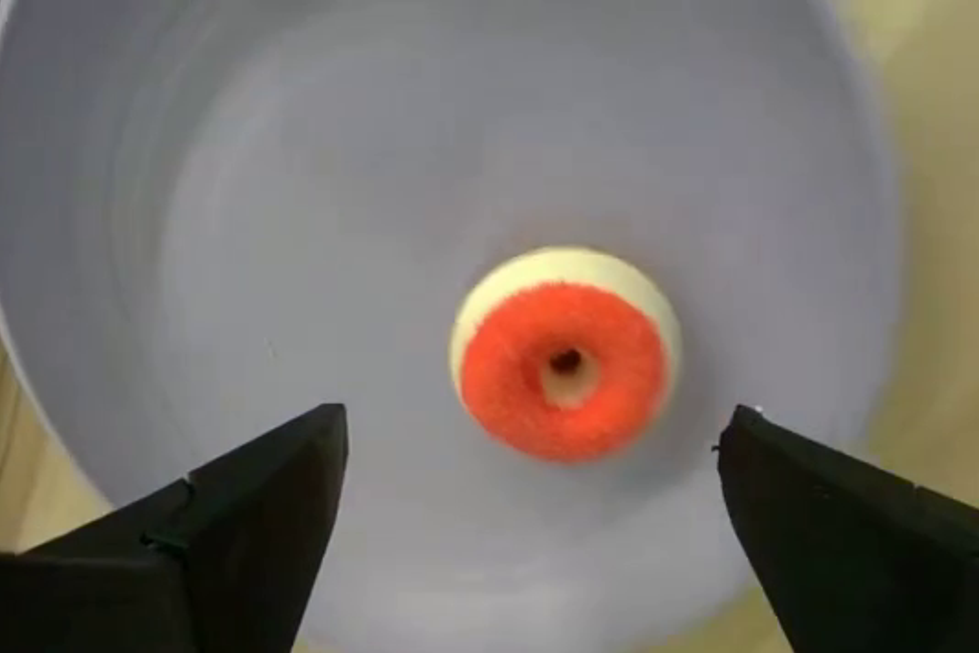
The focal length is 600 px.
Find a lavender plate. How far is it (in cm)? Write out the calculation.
Position in the image: (266, 221)
Edges: (0, 330), (893, 330)
Span in pixels = 893 - 0 = 893 px
Actual span: about 19.9 cm
Distance = focal length * actual span / span in pixels = 600 * 19.9 / 893 = 13.4 cm
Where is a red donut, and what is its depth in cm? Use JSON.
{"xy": [567, 358], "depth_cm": 12.3}
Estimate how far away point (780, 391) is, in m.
0.126
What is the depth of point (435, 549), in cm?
15.7
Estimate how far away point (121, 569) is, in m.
0.049
